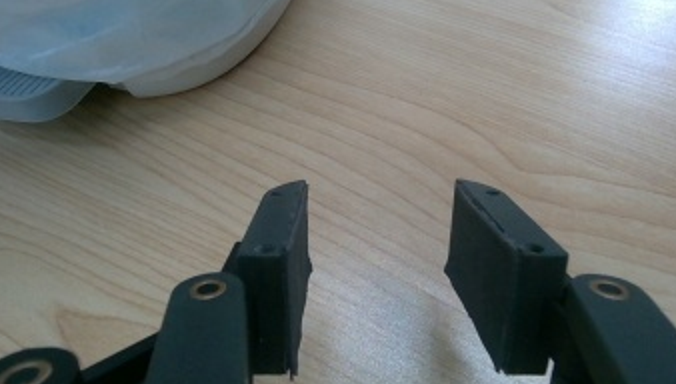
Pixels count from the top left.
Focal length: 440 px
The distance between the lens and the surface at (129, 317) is 133 mm.
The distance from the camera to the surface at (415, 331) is 125 mm.
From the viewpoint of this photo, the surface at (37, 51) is 145 mm away.
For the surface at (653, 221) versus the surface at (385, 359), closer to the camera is the surface at (385, 359).
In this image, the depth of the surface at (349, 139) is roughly 171 mm.
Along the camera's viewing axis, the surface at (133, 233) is 151 mm out.
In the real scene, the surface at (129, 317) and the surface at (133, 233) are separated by 31 mm, point to point.
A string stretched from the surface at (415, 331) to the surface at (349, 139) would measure 78 mm.
